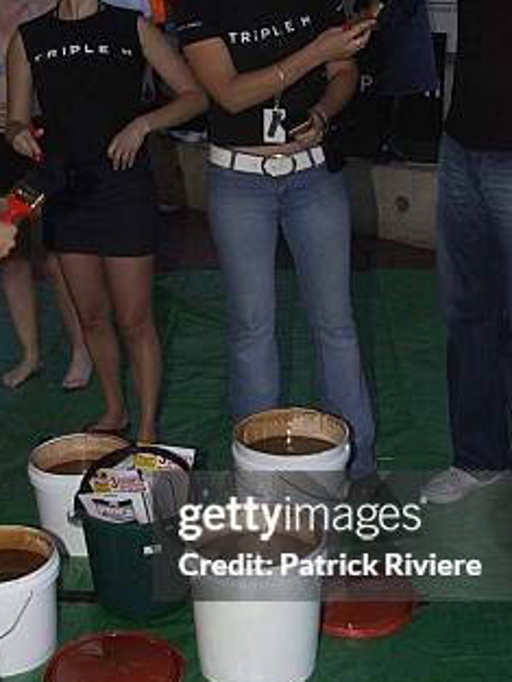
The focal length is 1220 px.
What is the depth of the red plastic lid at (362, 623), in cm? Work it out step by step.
Edges: (322, 619), (411, 619)
Physical size ≈ 25.2 cm
Apparent size = 411 - 322 = 89 px
Distance = focal length * physical size / apparent size = 1220 * 25.2 / 89 = 345.4 cm
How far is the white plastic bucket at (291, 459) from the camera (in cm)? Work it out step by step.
Edges: (231, 452), (350, 452)
Physical size ≈ 33.5 cm
Apparent size = 350 - 231 = 119 px
Distance = focal length * physical size / apparent size = 1220 * 33.5 / 119 = 343.4 cm
